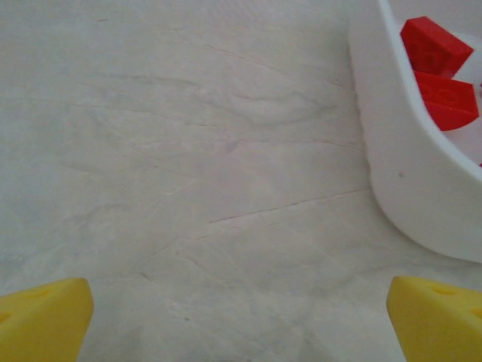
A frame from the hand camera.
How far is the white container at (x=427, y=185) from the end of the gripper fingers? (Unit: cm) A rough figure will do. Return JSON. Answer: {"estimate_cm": 9}
